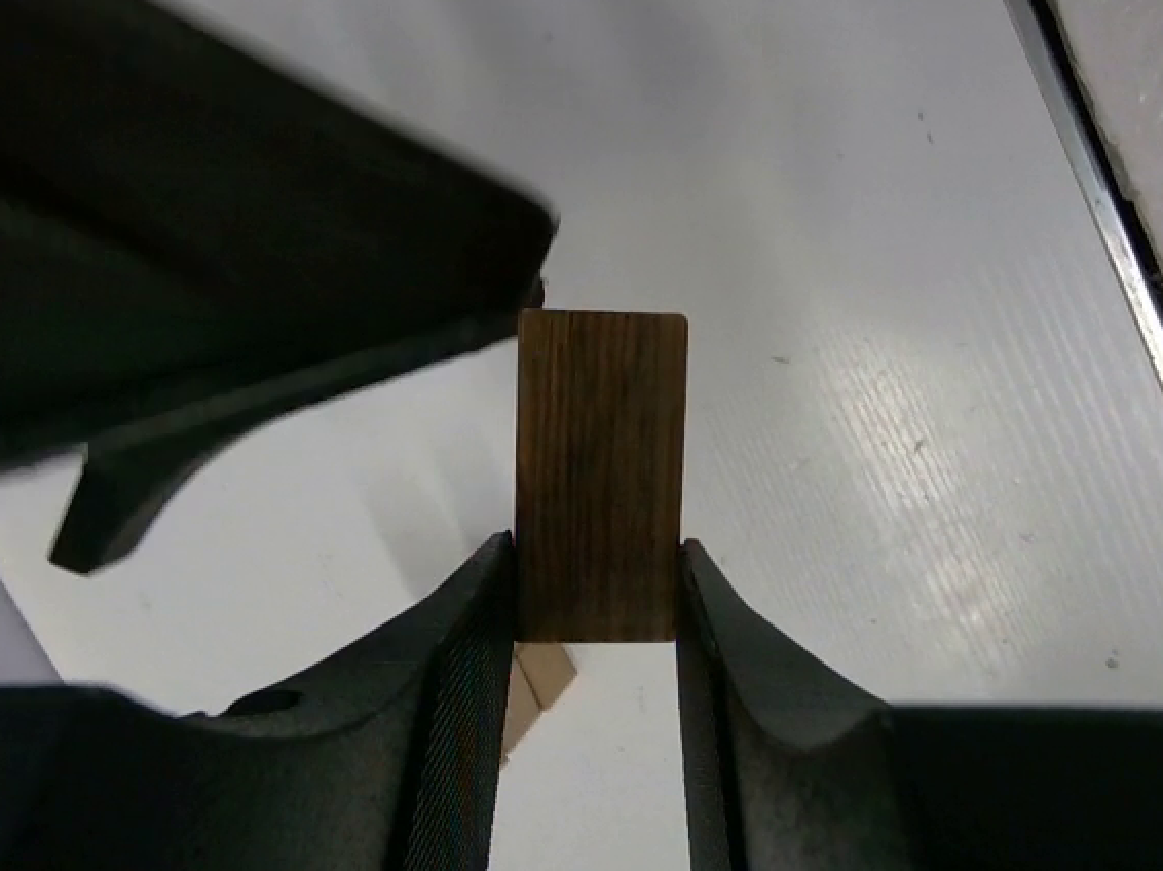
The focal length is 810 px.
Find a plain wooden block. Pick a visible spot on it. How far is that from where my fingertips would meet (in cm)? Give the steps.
Where the fingertips would meet: pixel (595, 550), depth ≈ 14.9 cm
Plain wooden block: pixel (601, 376), depth ≈ 14.3 cm
Ahead = object depth - fingertip depth = 14.3 - 14.9 = -0.6 cm
Right of the fingertips ≈ 0.1 cm
Down from the fingertips ≈ -3.2 cm
Total distance = √(ahead² + right² + down²) = √((-0.6)² + 0.1² + (-3.2)²) = 3.3 cm
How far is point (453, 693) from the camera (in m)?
0.091
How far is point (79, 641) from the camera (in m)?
0.576
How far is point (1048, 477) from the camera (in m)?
0.276
